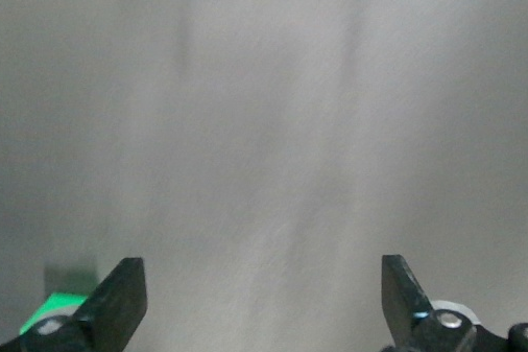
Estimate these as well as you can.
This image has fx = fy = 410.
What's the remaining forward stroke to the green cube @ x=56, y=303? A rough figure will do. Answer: approximately 10 cm
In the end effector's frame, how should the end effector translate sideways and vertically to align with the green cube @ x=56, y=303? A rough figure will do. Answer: left 15 cm, down 6 cm
